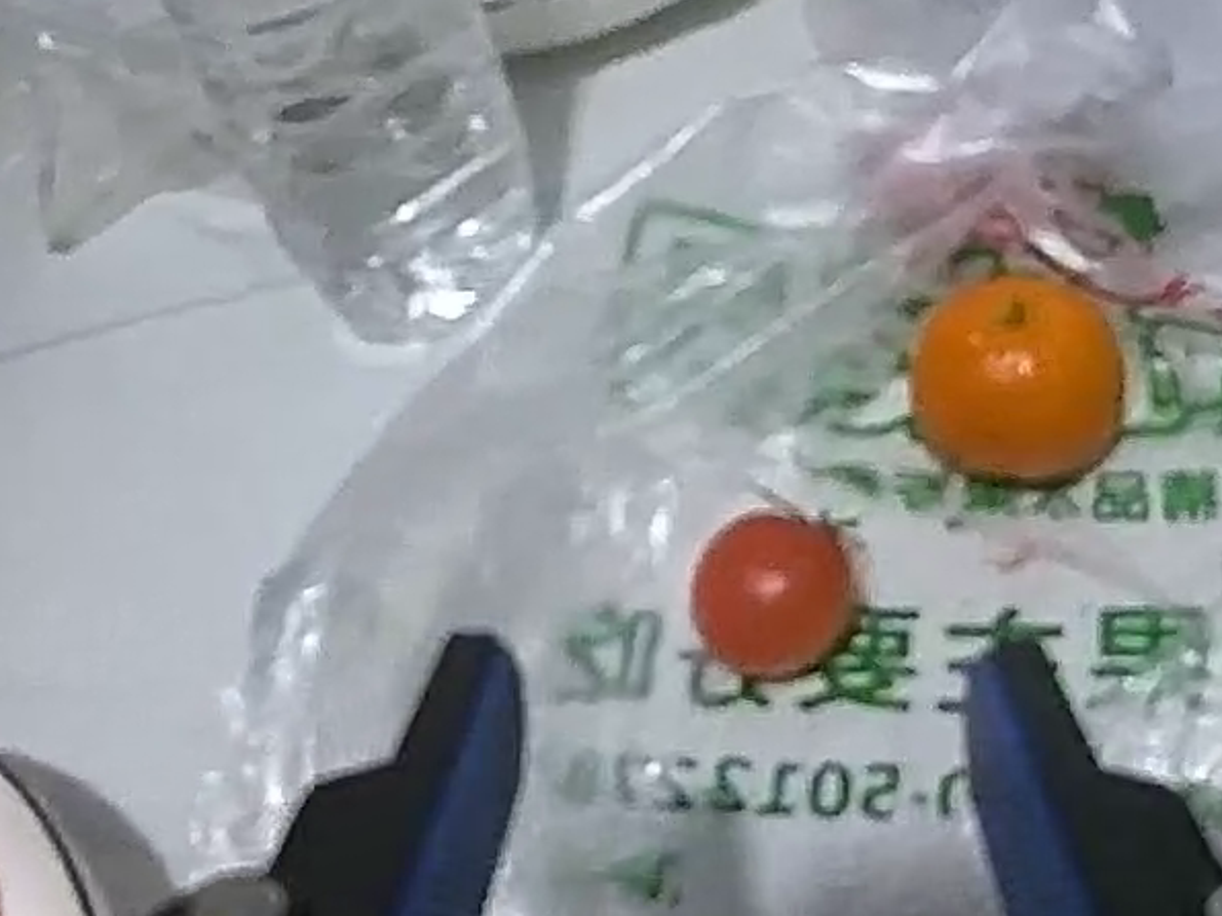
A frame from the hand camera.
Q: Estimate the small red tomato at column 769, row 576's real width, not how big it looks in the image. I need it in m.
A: 0.029 metres
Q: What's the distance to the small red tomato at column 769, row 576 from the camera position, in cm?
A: 20.9 centimetres
